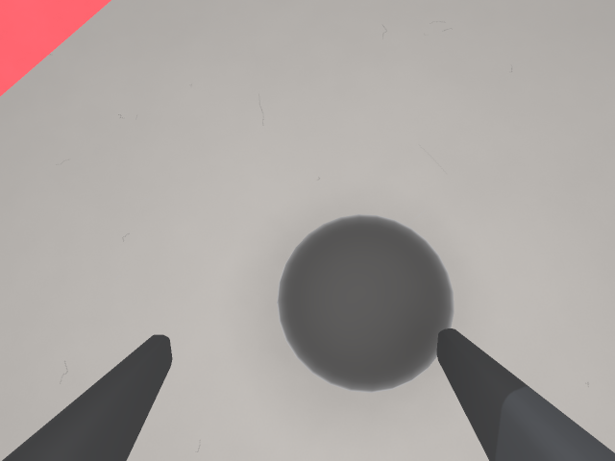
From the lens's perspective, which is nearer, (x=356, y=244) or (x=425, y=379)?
(x=356, y=244)

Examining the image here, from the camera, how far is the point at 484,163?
0.629 feet

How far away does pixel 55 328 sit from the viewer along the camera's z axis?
0.602ft

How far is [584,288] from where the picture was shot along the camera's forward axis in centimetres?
17.1

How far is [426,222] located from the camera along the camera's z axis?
7.30 inches

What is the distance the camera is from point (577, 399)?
15.9 cm

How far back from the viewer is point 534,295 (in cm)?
17.2

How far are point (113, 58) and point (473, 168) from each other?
22.3cm

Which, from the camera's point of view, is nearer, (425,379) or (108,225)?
(425,379)

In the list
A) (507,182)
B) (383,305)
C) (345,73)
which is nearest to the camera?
(383,305)

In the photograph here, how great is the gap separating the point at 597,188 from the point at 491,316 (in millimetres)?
86

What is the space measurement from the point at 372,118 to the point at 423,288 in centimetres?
11.9

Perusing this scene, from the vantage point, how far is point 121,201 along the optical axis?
200mm

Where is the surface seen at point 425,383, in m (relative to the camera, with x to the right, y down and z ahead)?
(0.053, 0.069, 0.165)

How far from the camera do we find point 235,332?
0.177 metres

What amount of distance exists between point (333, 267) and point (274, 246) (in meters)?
0.074

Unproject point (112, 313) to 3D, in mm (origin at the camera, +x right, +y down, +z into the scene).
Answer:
(-97, 41, 184)

